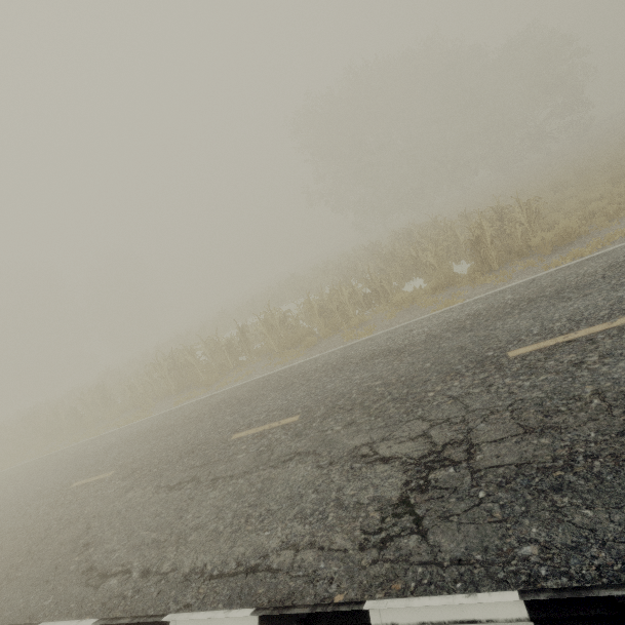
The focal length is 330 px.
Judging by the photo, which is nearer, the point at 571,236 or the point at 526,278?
the point at 526,278

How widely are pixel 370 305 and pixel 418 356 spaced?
7174mm

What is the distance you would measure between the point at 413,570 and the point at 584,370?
3.36 meters

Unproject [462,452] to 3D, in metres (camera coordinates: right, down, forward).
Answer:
(1.87, 1.74, 4.07)

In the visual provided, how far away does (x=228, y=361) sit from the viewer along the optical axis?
1470cm

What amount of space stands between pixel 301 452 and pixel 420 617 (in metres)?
3.60

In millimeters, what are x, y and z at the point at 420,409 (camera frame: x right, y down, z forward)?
(1709, 1552, 5189)

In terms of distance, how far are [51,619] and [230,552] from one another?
3097 mm

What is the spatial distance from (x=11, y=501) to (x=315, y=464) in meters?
11.8

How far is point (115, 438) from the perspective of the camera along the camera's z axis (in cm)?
1209

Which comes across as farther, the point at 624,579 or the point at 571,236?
the point at 571,236

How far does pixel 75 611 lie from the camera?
15.7ft

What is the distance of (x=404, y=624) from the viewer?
2235 mm

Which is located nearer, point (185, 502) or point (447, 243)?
point (185, 502)

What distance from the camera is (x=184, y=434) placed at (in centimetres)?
904

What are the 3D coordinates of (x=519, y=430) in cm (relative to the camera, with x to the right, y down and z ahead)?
(251, 143, 396)

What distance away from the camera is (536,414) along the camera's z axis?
4.06 metres

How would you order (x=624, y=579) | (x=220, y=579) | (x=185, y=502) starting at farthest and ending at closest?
(x=185, y=502)
(x=220, y=579)
(x=624, y=579)

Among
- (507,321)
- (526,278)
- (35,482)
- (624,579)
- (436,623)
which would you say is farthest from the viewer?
(35,482)

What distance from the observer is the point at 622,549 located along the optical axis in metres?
2.55

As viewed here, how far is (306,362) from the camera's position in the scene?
10154 mm

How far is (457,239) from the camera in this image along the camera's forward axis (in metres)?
13.0
